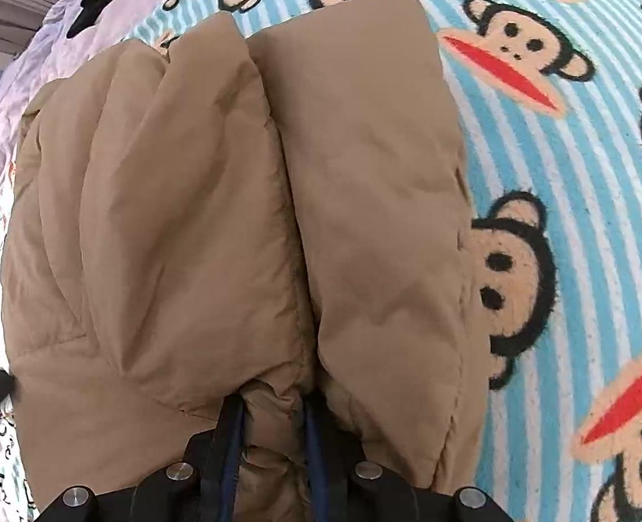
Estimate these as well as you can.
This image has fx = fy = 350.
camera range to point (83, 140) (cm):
12
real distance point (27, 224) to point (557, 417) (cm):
29
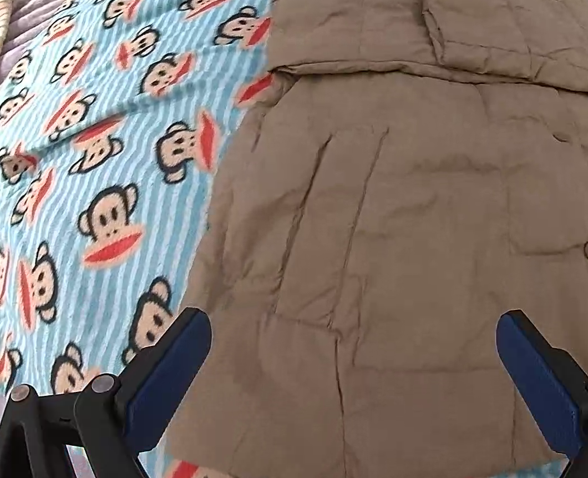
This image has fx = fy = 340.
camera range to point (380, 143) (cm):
25
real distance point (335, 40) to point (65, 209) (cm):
33
